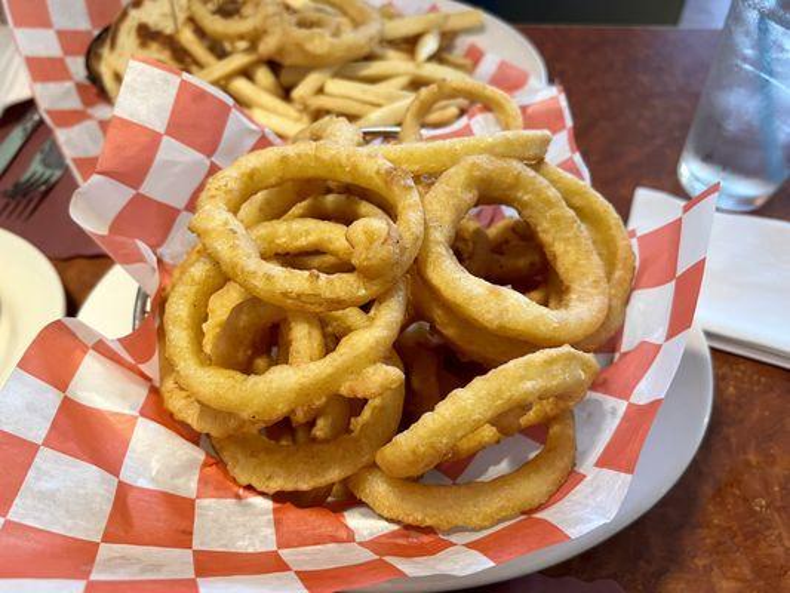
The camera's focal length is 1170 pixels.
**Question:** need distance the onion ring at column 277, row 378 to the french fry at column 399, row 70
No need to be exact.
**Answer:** 12 in

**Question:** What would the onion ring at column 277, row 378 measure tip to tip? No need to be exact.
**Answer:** 3 in

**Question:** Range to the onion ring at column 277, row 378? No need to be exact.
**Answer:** 16 in

